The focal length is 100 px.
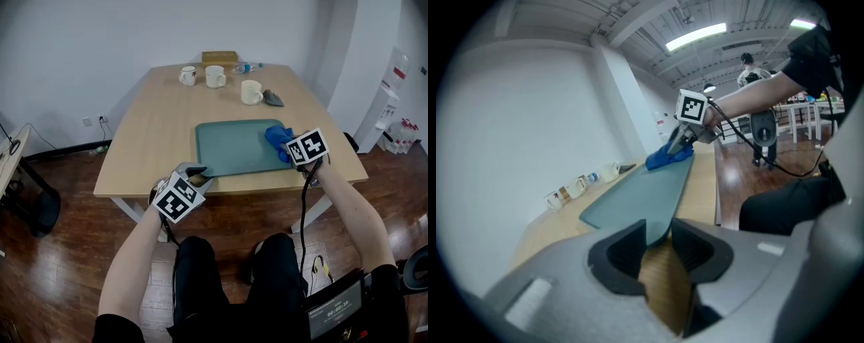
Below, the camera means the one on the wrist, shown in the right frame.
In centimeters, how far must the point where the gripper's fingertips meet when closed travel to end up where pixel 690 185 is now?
9.7

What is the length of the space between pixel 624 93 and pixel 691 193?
140.5 centimetres

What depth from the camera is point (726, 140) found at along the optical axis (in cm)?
254.5

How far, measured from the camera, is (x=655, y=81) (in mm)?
2344

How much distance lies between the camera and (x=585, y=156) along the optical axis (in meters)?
0.87

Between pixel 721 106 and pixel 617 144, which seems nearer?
pixel 721 106

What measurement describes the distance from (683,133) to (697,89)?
5300mm

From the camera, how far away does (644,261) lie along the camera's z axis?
8.2cm

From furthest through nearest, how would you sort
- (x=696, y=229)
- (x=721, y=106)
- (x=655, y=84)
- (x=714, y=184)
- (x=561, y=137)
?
(x=655, y=84), (x=561, y=137), (x=721, y=106), (x=714, y=184), (x=696, y=229)

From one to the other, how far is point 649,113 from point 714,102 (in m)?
1.37

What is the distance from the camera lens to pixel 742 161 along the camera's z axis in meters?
1.41

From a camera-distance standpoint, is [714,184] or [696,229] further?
[714,184]

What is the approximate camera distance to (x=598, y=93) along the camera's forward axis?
3.308ft

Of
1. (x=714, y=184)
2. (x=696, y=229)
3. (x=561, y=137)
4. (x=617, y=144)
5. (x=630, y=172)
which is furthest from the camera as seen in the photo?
(x=617, y=144)

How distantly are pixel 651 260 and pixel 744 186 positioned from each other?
1.39 metres

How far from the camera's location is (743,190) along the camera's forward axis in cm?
89.6

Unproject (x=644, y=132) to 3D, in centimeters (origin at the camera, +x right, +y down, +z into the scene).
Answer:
(-11.7, -48.3, 123.6)

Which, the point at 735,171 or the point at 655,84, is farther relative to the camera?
the point at 655,84

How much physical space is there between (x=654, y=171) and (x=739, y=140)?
2.97 meters

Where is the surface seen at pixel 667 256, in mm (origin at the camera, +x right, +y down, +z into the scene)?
(13, 85, 79)

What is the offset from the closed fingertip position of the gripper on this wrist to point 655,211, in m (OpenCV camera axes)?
(-0.005, 0.010, 0.037)

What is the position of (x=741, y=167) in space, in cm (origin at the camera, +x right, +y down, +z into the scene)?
(138.1, -3.2, 126.5)

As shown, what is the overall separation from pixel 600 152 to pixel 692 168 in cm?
103.2

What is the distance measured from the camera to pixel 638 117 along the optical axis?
3.902 feet

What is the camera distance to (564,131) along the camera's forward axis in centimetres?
71.4

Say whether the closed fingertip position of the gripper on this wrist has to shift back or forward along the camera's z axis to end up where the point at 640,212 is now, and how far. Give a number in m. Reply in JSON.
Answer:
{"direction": "forward", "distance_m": 0.044}

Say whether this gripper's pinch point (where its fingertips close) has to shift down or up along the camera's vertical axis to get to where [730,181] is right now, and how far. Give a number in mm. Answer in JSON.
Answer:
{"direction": "down", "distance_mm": 100}
